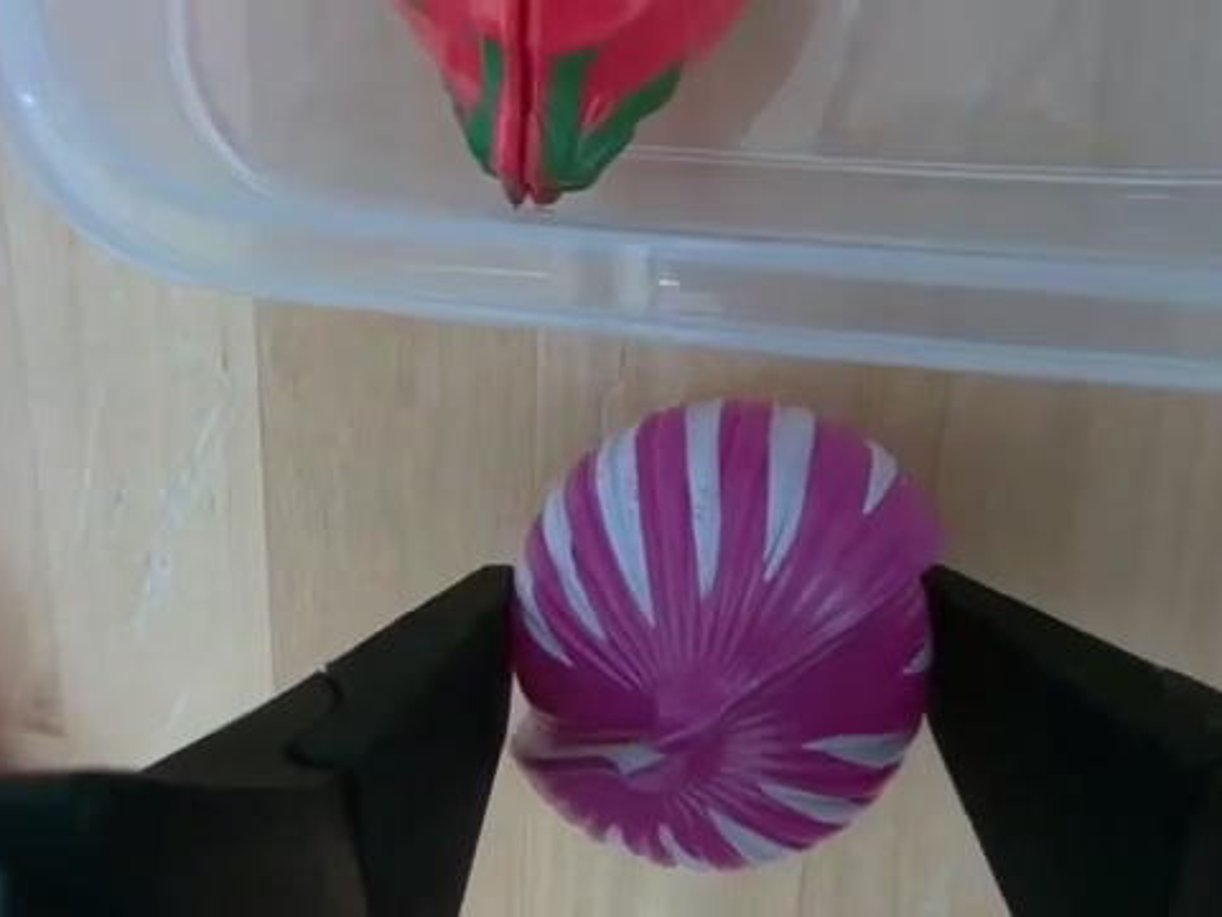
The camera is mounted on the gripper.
width of the purple-and-white striped ball at 726,638:
47 millimetres
the purple-and-white striped ball at 726,638 distance from lens:
88 millimetres
